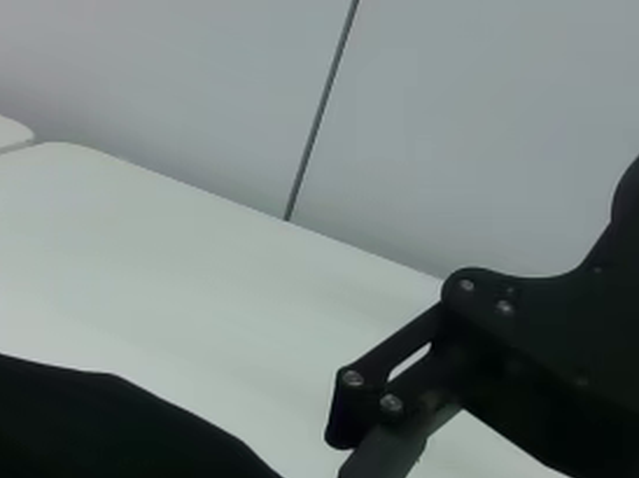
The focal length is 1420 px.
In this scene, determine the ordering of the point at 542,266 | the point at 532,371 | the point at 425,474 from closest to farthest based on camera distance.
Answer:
the point at 532,371
the point at 425,474
the point at 542,266

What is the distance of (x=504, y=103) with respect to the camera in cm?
86.9

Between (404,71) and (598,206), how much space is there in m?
0.14

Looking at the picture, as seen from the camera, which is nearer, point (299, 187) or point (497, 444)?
point (497, 444)

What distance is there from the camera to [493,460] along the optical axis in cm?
63.1

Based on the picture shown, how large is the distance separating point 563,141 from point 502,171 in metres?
0.04

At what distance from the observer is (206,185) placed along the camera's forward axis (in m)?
0.92

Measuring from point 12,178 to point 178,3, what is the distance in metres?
0.17

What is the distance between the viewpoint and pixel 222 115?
91.3cm

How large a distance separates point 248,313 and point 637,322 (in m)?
0.38

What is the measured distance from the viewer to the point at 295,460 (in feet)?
1.85

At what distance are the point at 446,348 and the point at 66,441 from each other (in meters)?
0.17

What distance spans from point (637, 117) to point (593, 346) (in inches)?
20.84

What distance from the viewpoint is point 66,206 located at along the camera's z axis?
0.79m

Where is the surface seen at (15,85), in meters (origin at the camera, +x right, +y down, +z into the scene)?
(-0.203, -0.103, 0.944)

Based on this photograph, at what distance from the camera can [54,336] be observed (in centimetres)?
60.8

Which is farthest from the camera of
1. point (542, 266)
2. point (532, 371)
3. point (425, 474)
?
point (542, 266)

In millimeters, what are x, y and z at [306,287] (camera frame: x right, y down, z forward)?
(-7, 27, 784)

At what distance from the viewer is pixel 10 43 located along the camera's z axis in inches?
36.92

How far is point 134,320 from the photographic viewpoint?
2.150 feet

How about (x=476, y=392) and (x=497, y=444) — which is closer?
(x=476, y=392)

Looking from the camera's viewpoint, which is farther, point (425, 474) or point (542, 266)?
point (542, 266)

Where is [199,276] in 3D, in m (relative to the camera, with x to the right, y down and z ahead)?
(-0.063, 0.020, 0.744)
